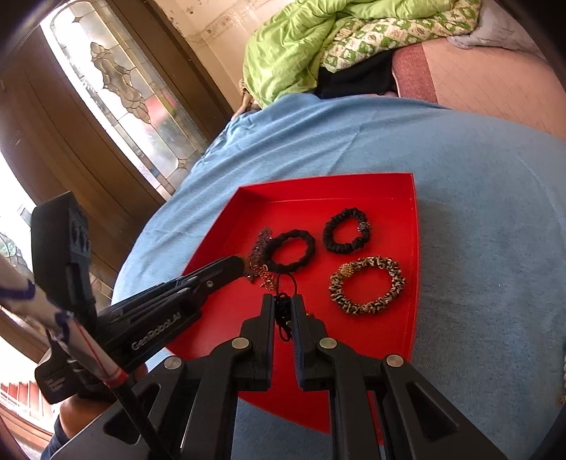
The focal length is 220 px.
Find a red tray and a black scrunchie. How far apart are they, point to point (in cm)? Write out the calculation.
Red tray: pixel (282, 206), depth ≈ 29.0 cm
Black scrunchie: pixel (276, 243), depth ≈ 24.2 cm
Gap across the image ≈ 5.0 cm
Depth gap = 29.0 - 24.2 = 4.8 cm
Total distance = sqrt(gap across the image^2 + depth gap^2) = sqrt(5.0^2 + 4.8^2) = 6.9 cm
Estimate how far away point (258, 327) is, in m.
0.088
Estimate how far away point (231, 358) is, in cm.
6.7
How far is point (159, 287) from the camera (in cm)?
15.5
